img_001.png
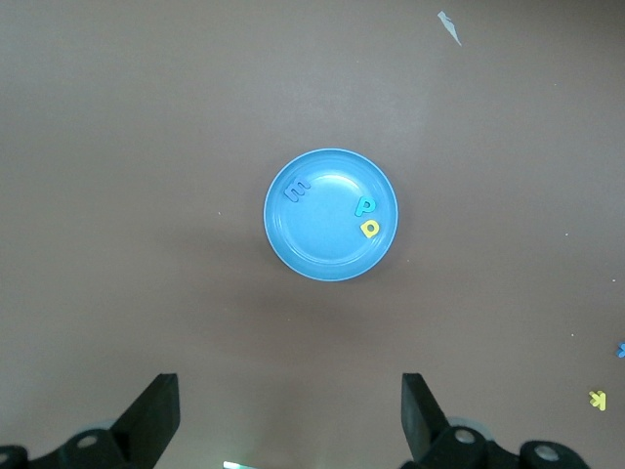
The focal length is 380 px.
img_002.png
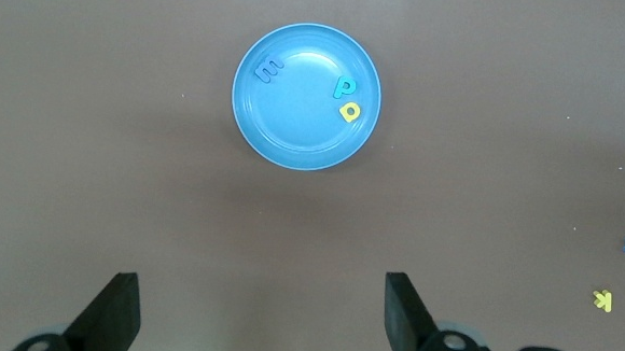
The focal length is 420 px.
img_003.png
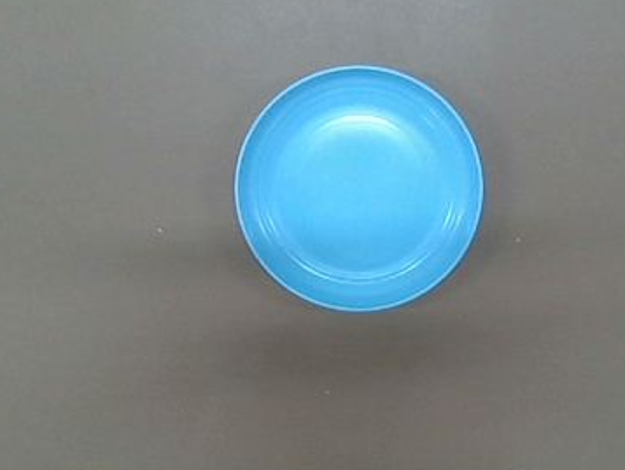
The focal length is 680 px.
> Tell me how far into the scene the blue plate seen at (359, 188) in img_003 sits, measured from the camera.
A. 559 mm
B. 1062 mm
A
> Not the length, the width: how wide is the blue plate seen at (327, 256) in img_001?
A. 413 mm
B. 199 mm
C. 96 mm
B
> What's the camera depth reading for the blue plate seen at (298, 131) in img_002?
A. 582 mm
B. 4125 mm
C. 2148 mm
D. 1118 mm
A
